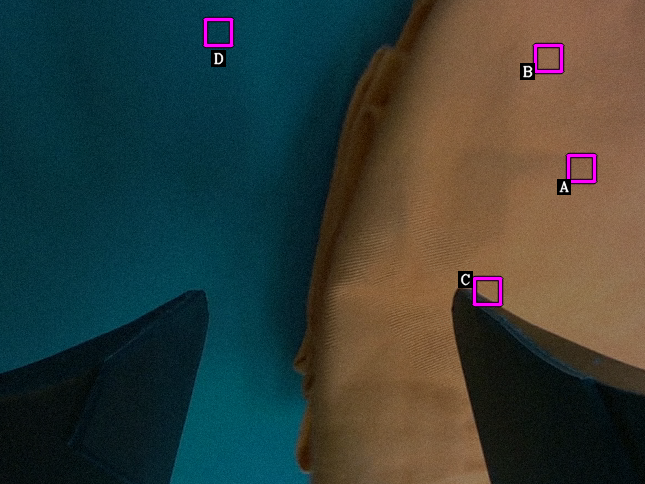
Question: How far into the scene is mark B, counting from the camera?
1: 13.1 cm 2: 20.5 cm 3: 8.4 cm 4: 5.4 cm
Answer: 2: 20.5 cm

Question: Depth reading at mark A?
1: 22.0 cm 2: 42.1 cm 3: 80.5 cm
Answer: 1: 22.0 cm

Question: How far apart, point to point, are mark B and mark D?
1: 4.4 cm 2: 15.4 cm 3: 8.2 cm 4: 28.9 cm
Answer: 2: 15.4 cm

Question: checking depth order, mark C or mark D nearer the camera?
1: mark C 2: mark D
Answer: 2: mark D

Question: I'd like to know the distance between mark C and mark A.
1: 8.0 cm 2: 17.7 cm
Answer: 1: 8.0 cm

